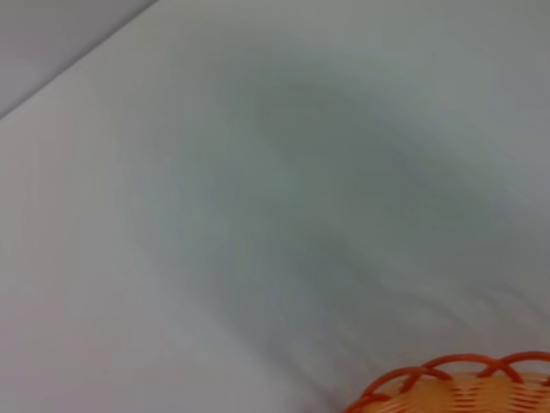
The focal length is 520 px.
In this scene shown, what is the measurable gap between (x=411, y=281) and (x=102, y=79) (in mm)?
222

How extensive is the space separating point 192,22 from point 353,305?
21.2 cm

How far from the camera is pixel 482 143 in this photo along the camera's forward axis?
311 mm

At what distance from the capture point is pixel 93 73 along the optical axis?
333 millimetres

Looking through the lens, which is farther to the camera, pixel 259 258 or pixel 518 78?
pixel 518 78

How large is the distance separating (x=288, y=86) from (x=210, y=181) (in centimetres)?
8.2

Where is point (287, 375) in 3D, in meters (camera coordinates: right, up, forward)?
(0.009, -0.081, 0.255)

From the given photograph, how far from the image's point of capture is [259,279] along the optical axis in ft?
0.902

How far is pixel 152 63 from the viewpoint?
335 millimetres

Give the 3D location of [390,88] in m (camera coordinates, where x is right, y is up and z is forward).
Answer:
(0.076, 0.075, 0.328)

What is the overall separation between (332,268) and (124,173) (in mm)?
130

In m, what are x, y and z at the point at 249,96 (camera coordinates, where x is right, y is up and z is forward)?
(-0.012, 0.070, 0.325)

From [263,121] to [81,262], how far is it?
0.131m

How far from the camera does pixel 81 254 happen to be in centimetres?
28.1

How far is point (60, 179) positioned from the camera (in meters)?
0.300

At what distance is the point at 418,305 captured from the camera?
26.9 centimetres

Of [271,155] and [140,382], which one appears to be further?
[271,155]

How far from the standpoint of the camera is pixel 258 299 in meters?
0.271

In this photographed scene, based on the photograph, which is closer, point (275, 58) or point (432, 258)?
point (432, 258)

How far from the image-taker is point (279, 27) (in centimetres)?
34.9

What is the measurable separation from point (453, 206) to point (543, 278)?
0.058 metres
